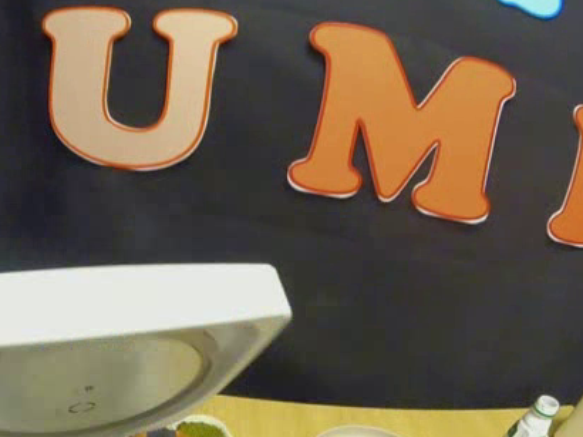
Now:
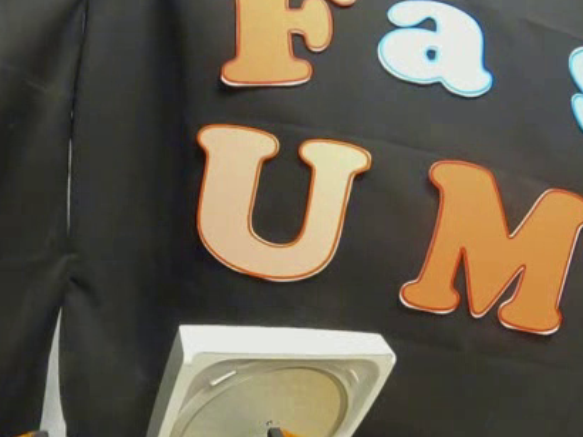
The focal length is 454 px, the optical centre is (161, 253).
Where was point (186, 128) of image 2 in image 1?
[32, 19]
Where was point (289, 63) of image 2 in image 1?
out of view
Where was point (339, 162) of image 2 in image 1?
[200, 31]
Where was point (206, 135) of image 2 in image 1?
[52, 22]
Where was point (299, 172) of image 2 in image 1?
[155, 47]
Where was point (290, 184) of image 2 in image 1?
[147, 60]
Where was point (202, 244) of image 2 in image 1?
[56, 137]
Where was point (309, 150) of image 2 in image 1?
[164, 21]
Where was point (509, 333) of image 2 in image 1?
[428, 221]
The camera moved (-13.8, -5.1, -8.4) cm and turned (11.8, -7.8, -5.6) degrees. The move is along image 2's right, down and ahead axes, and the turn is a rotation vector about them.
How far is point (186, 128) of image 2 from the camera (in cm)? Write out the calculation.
Same point in image 1: (32, 19)
Lens distortion: too large to triangulate
Estimated depth ≈ 84.2 cm
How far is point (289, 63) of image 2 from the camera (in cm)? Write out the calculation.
Same point in image 1: out of view, so can't triangulate
Estimated depth ≈ 75.5 cm
